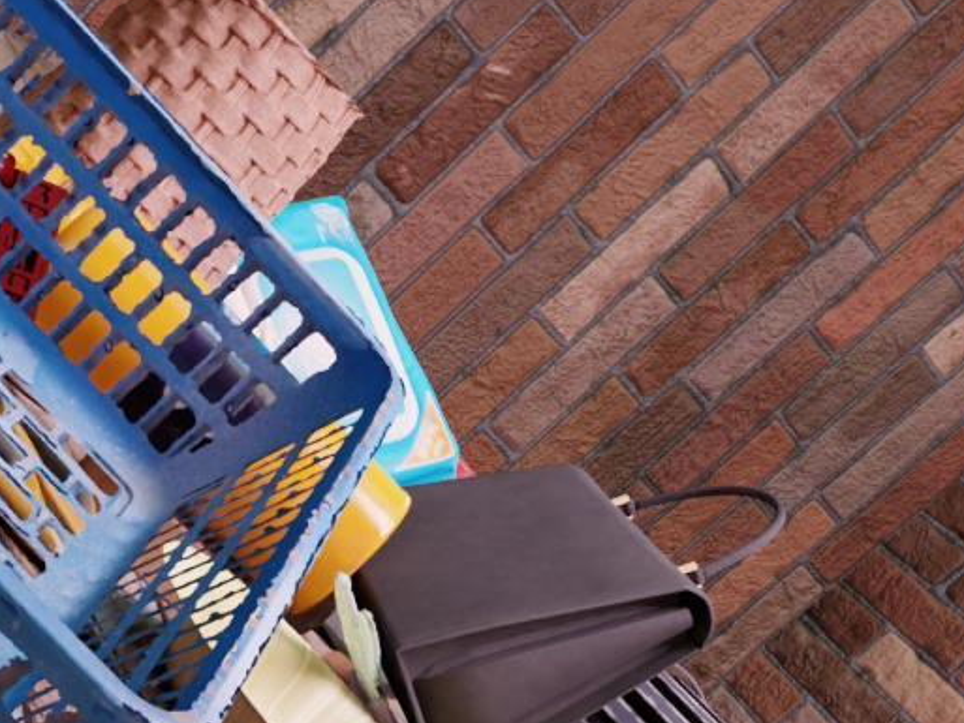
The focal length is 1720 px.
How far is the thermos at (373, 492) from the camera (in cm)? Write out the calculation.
Opposite edges: (7, 153), (389, 535)
True size across the line of sight ≈ 23.9 cm
Size in the image = √((389 - 7)² + (535 - 153)²) = 540 px
Distance from the camera = focal length × true size / size in the image = 1720 × 23.9 / 540 = 76.1 cm
